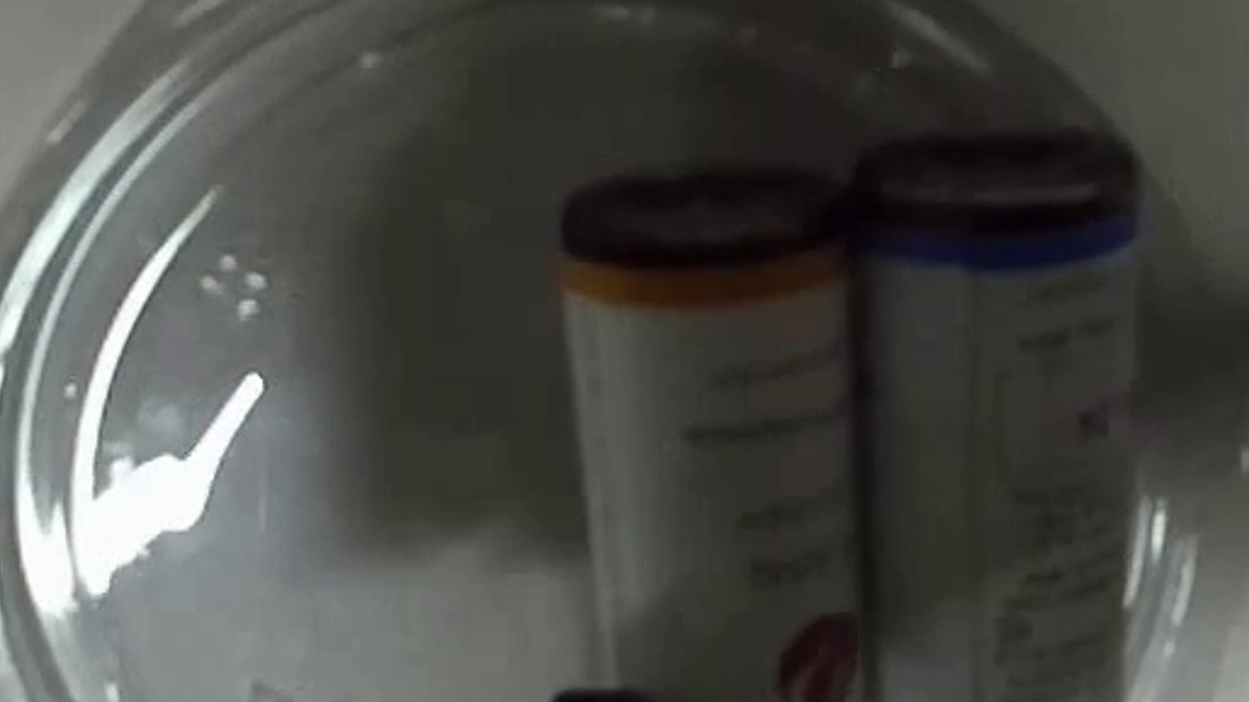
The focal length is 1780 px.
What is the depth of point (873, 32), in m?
0.158
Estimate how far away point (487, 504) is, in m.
0.171
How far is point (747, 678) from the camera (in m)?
0.152
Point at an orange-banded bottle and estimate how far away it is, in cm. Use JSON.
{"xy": [710, 278], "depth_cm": 13.7}
